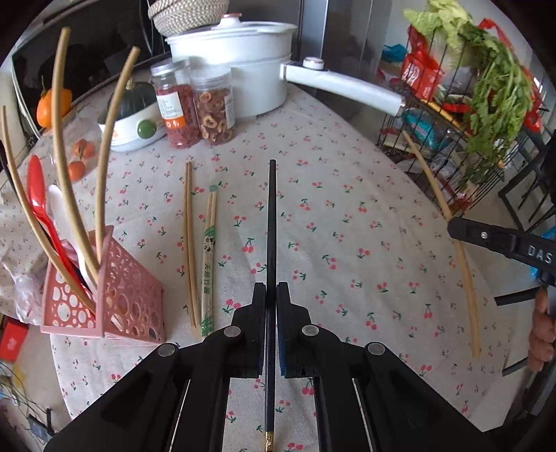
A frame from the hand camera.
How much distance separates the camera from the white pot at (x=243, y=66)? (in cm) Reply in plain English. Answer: The z-distance from the camera to the white pot at (x=243, y=66) is 24.4cm.
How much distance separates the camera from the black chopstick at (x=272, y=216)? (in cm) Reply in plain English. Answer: The z-distance from the camera to the black chopstick at (x=272, y=216) is 13.3cm.
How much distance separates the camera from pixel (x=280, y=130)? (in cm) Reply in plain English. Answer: The z-distance from the camera to pixel (x=280, y=130) is 33.5cm.
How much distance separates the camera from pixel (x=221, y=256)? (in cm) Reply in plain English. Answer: The z-distance from the camera to pixel (x=221, y=256) is 21.8cm.
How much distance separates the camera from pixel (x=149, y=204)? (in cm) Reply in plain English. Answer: The z-distance from the camera to pixel (x=149, y=204) is 24.9cm.
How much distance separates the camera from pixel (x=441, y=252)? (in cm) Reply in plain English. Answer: The z-distance from the camera to pixel (x=441, y=252) is 21.8cm.
